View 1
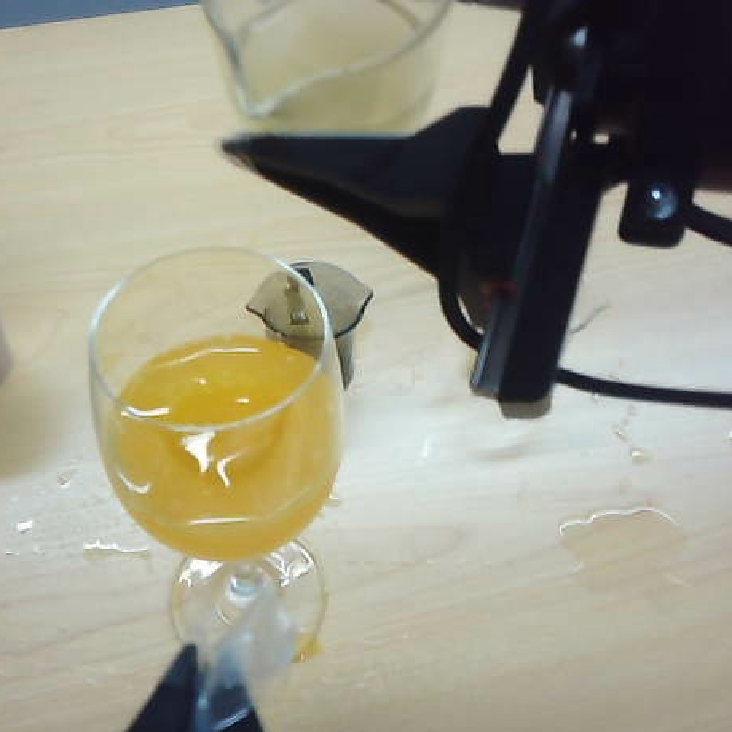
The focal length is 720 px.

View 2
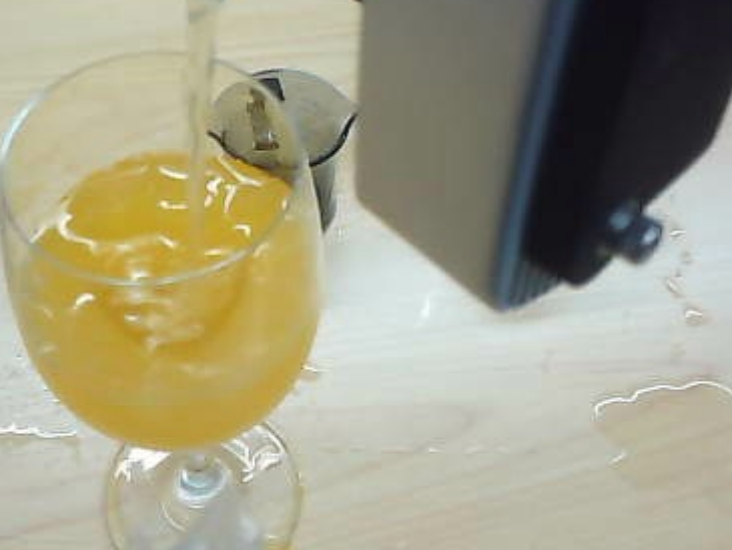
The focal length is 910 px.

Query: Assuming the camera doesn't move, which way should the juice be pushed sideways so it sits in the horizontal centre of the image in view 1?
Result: right
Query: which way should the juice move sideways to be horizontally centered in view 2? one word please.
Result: right
